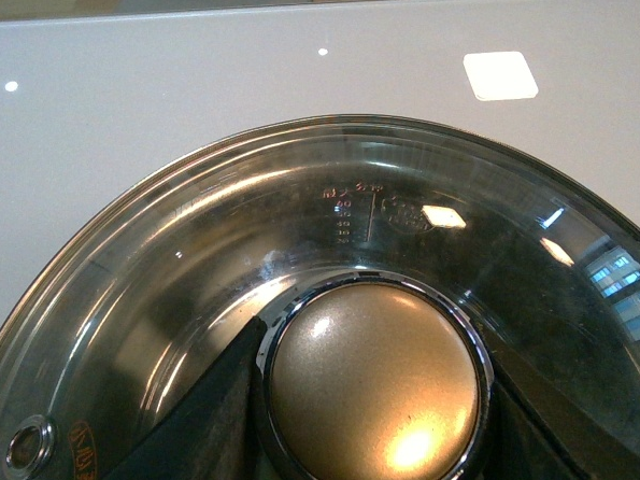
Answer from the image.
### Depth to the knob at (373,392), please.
7.8 cm

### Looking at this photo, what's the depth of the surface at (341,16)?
47.1 cm

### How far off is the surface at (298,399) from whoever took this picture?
7.8 cm

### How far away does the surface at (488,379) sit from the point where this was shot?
7.7 cm

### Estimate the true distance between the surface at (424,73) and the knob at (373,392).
40.2 cm

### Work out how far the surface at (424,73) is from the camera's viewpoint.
41.9 cm

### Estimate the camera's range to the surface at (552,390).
7.4 cm

